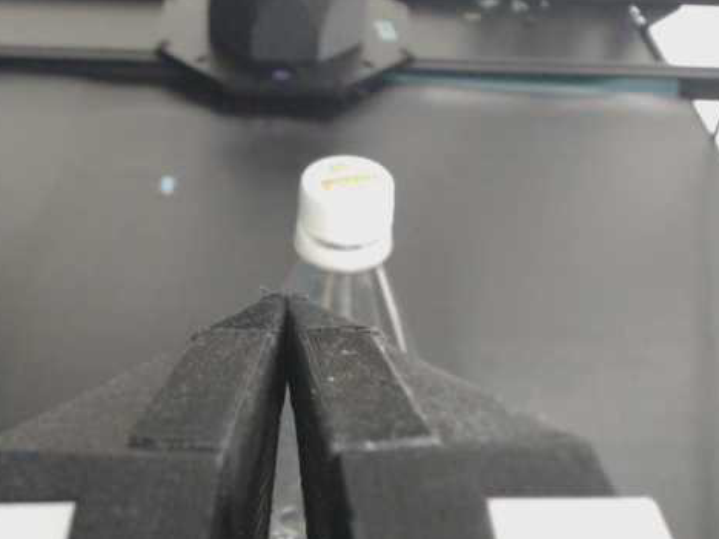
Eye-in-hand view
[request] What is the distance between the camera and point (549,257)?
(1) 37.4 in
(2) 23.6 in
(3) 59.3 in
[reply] 2
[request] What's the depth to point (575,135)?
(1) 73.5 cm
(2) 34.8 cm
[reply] 1
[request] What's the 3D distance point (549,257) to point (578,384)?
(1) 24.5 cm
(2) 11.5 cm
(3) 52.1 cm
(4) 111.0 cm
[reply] 2
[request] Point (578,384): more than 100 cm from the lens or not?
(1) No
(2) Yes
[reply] 1
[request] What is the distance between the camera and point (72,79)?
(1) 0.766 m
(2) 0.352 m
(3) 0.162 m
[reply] 1
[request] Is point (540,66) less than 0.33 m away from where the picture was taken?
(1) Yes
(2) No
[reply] 2
